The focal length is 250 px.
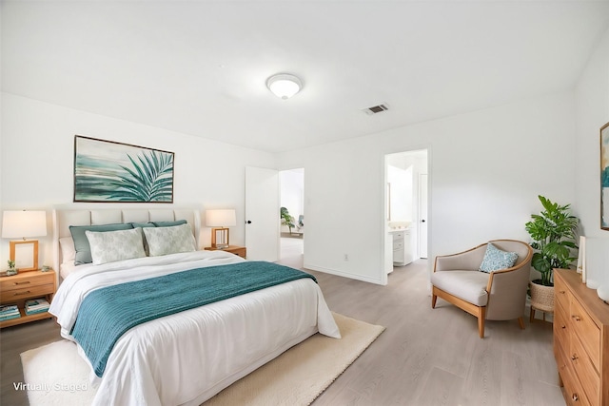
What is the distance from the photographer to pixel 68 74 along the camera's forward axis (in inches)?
93.5

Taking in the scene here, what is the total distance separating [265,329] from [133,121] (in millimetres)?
3487

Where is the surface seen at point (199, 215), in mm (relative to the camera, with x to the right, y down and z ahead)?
(-1759, 207, 4215)

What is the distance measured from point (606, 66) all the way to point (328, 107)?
2329mm

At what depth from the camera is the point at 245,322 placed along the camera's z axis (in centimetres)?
184

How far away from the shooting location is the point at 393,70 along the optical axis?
7.56 feet

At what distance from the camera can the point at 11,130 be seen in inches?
109

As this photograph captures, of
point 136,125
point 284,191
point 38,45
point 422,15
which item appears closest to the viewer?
point 422,15

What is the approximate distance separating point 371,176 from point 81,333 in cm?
395

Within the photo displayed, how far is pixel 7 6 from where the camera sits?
1.61 meters

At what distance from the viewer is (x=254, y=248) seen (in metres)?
5.23

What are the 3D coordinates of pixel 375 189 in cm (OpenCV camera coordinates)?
(119, -22, 423)

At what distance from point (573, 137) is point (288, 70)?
307 cm

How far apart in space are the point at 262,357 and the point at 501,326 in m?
2.53

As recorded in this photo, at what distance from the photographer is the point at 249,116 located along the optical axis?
3.45 metres

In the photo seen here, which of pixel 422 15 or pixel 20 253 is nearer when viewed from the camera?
pixel 422 15

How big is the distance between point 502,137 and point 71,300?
476 centimetres

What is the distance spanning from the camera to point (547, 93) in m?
2.78

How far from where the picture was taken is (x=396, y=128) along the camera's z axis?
13.0 ft

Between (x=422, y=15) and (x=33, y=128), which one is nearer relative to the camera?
(x=422, y=15)

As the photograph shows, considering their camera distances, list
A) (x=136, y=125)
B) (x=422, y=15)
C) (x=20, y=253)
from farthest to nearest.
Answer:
(x=136, y=125)
(x=20, y=253)
(x=422, y=15)

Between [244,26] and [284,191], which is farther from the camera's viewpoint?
[284,191]

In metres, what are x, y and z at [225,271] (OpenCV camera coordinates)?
(-0.82, 0.71, 2.60)
